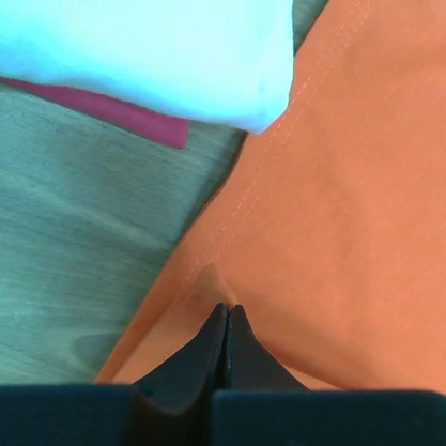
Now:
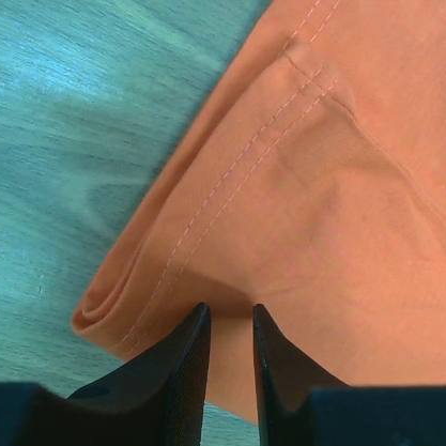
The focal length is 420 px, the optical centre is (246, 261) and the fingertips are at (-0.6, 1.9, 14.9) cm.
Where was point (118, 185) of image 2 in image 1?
[94, 336]
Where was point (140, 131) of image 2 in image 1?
[110, 296]
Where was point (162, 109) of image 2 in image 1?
[125, 280]
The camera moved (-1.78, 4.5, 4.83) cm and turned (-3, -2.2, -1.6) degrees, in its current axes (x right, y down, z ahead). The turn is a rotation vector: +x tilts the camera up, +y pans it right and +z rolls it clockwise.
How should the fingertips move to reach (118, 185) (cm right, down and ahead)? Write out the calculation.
Same point in image 1: (94, 336)
Lens distortion: small
Without the rotation = (94, 336) rotated by (3, 2.2, 1.6) degrees = (111, 309)
Parallax in y = 309 - 185 = 124 px
Pixels from centre = 309 - 261 = 48 px
Depth = (focal length * move down - pixels from centre * move ahead) / parallax = (420 * 4.5 - 48 * 4.83) / 124 = (1890 - 231.84) / 124 = 1658.16 / 124 = 13.4 cm
Right of the camera = (x - centre x) * depth / focal length = (118 - 246) * 13.4 / 420 = -4.1 cm
Down from the camera = (y - centre y) * depth / focal length = (185 - 261) * 13.4 / 420 = -2.4 cm
Offset = (right, down, depth) - fingertips = (-4.1, -2.4, 13.4) - (-0.6, 1.9, 14.9) = (-3.5, -4.3, -1.5) cm
Between the fingers? no
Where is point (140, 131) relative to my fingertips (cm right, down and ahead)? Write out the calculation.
Same point in image 1: (110, 296)
Lens distortion: small
Without the rotation = (110, 296) rotated by (3, 2.2, 1.6) degrees = (127, 270)
Parallax in y = 270 - 131 = 139 px
Pixels from centre = 270 - 261 = 9 px
Depth = (focal length * move down - pixels from centre * move ahead) / parallax = (420 * 4.5 - 9 * 4.83) / 139 = (1890 - 43.47) / 139 = 1846.53 / 139 = 13.3 cm
Right of the camera = (x - centre x) * depth / focal length = (140 - 246) * 13.3 / 420 = -3.4 cm
Down from the camera = (y - centre y) * depth / focal length = (131 - 261) * 13.3 / 420 = -4.1 cm
Offset = (right, down, depth) - fingertips = (-3.4, -4.1, 13.3) - (-0.6, 1.9, 14.9) = (-2.8, -6.0, -1.6) cm
Between the fingers? no
